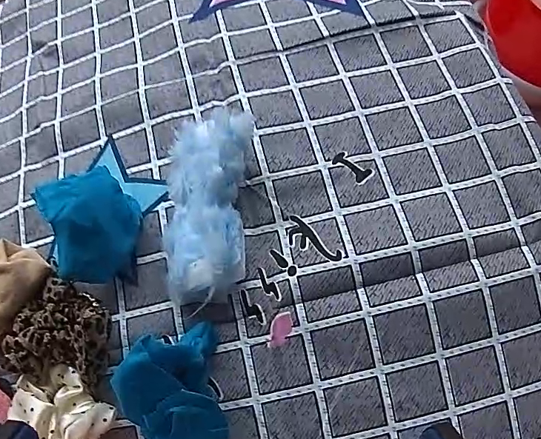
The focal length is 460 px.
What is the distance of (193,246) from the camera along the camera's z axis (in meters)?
0.30

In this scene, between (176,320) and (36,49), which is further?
(36,49)

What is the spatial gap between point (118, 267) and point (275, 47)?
238mm

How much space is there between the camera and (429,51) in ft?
1.24

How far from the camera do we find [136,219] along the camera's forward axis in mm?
344

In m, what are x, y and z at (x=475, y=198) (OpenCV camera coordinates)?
(0.157, -0.020, 0.325)

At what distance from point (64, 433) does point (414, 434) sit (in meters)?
0.23

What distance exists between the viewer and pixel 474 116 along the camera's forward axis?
349 millimetres

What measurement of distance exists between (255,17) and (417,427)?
0.38m

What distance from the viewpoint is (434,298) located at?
11.89 inches

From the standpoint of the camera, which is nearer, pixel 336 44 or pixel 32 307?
pixel 32 307

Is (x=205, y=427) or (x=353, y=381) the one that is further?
(x=353, y=381)

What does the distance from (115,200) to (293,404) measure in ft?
0.65

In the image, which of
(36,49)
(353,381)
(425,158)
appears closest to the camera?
(353,381)

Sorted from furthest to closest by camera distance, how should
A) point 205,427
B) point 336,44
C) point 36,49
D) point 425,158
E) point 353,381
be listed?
point 36,49 → point 336,44 → point 425,158 → point 353,381 → point 205,427

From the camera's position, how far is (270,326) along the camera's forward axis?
30.6 cm

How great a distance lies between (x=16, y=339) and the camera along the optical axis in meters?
0.28

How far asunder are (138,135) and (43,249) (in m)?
0.13

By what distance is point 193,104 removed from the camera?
1.258 ft

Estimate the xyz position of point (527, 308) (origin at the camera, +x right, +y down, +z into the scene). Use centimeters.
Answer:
(18.8, 5.7, 29.0)

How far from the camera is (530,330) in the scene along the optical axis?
0.28 metres

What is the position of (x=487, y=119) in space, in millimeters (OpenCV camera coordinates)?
(181, -89, 347)

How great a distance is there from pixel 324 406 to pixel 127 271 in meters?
0.18
